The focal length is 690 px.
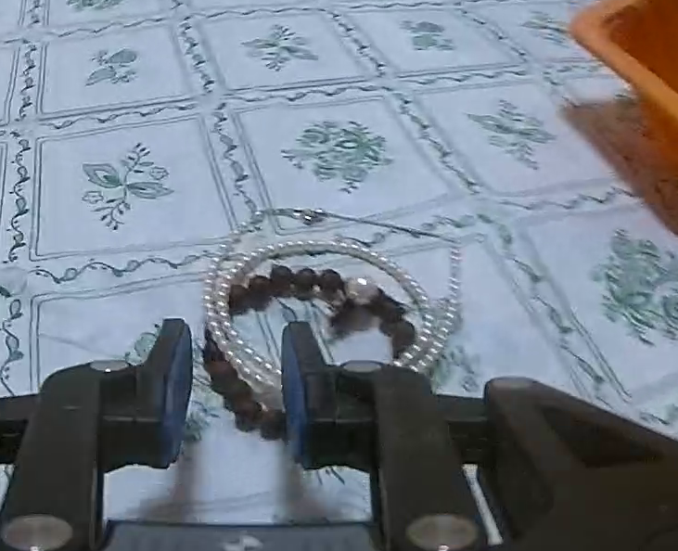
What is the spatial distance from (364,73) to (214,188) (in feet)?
0.366

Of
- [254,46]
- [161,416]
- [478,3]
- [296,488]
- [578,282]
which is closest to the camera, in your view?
[161,416]

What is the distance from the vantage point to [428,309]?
21.7 cm

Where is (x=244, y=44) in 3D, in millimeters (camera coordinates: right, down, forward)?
(-47, -117, 336)

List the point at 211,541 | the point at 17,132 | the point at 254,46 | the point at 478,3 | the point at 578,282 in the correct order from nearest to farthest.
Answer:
the point at 211,541 → the point at 578,282 → the point at 17,132 → the point at 254,46 → the point at 478,3

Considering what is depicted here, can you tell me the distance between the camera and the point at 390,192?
0.849ft

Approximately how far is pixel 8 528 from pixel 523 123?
285 millimetres

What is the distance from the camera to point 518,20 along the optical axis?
15.32 inches

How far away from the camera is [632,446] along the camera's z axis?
3.17 inches

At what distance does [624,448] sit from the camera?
0.266ft

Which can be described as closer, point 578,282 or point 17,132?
point 578,282

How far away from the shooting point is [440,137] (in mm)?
291

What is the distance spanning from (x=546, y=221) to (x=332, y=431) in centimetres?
17.8

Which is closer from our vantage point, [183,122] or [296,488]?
[296,488]

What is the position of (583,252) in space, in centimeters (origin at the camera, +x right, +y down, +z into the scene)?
(9.0, -0.6, 24.4)

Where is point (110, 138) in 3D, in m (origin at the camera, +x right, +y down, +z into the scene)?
(-0.094, -0.056, 0.270)

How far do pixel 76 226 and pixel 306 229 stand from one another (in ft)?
0.267

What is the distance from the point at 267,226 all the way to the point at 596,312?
0.388 feet

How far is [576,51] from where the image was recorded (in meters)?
0.363

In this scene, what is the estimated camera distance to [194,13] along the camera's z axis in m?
0.360

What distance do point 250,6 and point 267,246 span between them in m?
0.204

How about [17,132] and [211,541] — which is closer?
[211,541]

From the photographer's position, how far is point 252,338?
20.4 cm
